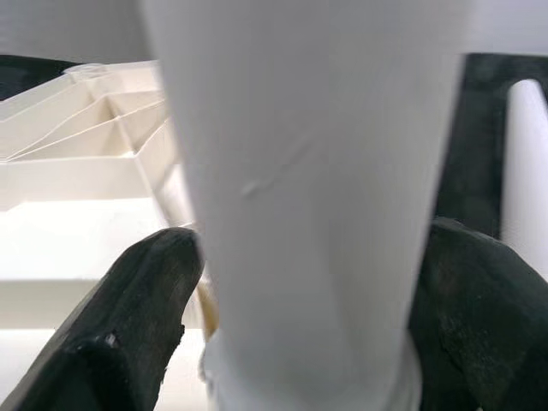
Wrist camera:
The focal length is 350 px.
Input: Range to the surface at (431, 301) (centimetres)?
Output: Approximately 7.7 centimetres.
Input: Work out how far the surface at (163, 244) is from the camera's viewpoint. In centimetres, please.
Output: The camera is 7.7 centimetres from the surface at (163, 244).
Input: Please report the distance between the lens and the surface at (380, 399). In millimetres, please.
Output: Somewhere near 77 millimetres.
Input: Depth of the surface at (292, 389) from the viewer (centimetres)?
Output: 7.7 centimetres from the camera.
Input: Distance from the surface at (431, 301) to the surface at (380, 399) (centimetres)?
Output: Close to 2.5 centimetres.
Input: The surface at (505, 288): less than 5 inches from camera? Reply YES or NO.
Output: YES
